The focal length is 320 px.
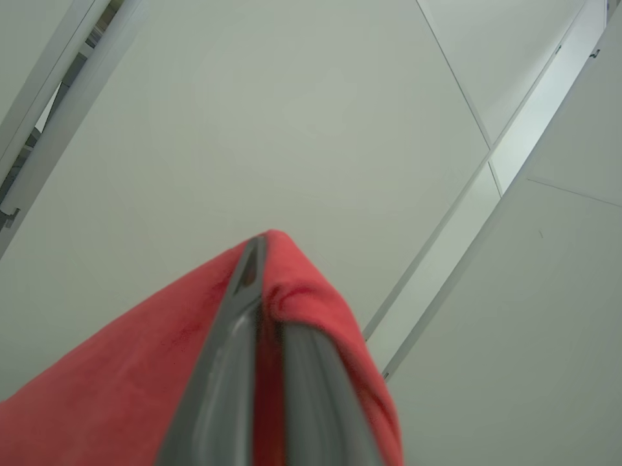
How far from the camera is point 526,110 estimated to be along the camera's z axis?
1057 millimetres

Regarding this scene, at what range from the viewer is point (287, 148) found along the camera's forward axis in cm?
65.0

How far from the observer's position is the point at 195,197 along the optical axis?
580mm

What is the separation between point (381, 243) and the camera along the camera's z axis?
1051 mm

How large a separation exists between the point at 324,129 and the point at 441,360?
2.194 feet

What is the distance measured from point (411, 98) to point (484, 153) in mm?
532

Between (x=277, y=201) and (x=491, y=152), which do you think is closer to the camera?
(x=277, y=201)

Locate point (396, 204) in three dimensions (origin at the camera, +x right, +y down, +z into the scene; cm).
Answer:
(25.7, -8.8, 100.2)

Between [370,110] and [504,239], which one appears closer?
[370,110]

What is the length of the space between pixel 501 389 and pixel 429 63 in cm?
80.5

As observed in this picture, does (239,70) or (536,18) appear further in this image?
(536,18)

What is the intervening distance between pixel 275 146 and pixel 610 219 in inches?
31.40

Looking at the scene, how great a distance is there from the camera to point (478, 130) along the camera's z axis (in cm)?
109.7

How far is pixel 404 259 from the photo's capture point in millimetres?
1192

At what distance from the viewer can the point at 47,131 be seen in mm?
395

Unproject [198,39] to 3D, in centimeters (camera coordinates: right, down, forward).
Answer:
(-17.1, -29.7, 46.0)

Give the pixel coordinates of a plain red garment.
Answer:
(118, 376)

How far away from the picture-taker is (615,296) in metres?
0.744
